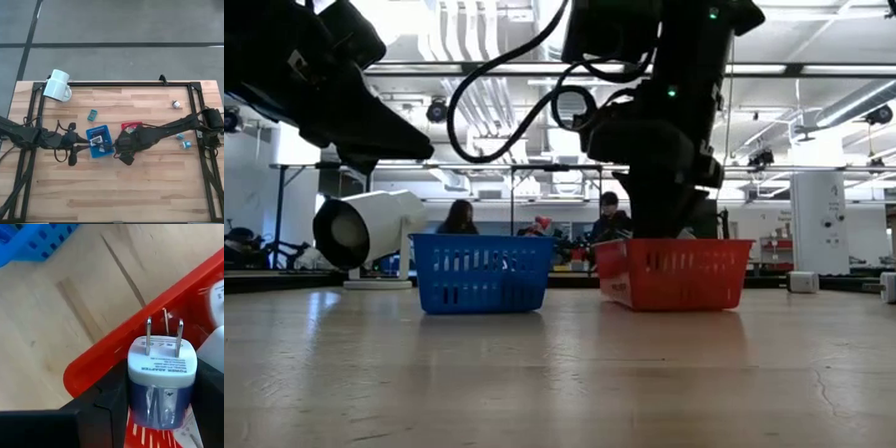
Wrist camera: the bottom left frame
Input: Pick the nearer of the point at 70,406 and the point at 6,403.
Output: the point at 70,406
Input: Pick the nearer of the point at 187,315 and the point at 1,278.
Output: the point at 187,315
Input: Measure the straight-line distance from the point at 6,403 to the point at 59,269.
Output: about 9.9 cm
Input: How far away from the viewer does the point at 32,383 sit?
Output: about 15.0 cm
Input: How far into the scene is the point at 59,269, counting from the camera?
Output: about 14.1 cm
Input: What's the distance to the point at 162,278 from the camera position?
Output: about 13.9 cm
